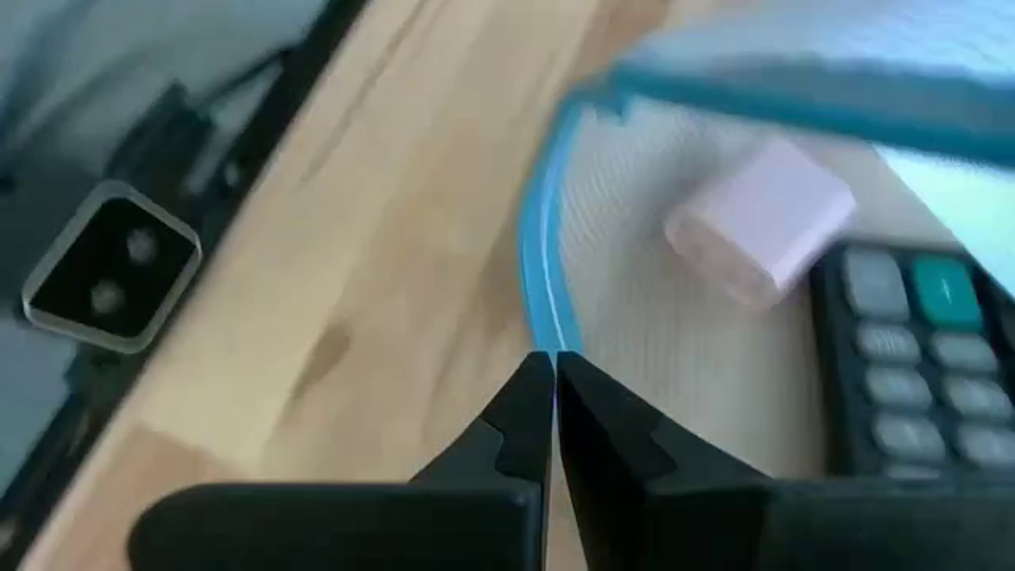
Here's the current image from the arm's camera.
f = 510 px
Input: If the pale pink block located at <758, 221> were exchanged with the calculator, would the pale pink block located at <758, 221> have to travel rightward in the camera's view?
A. yes
B. no
Output: A. yes
Input: Which side edge, left or right, could the calculator reach only after the longer sideways trip?
A. right
B. left
Output: B. left
Input: Turned upside down by a half turn, would the image show the pale pink block located at <758, 221> in its right half?
A. no
B. yes
Output: A. no
Input: In a top-to-bottom list of what's in the photo, would the calculator be placed after the pale pink block located at <758, 221>?
A. yes
B. no
Output: A. yes
Input: Suppose the image is a map with north at the top. Is the pale pink block located at <758, 221> north of the calculator?
A. no
B. yes
Output: B. yes
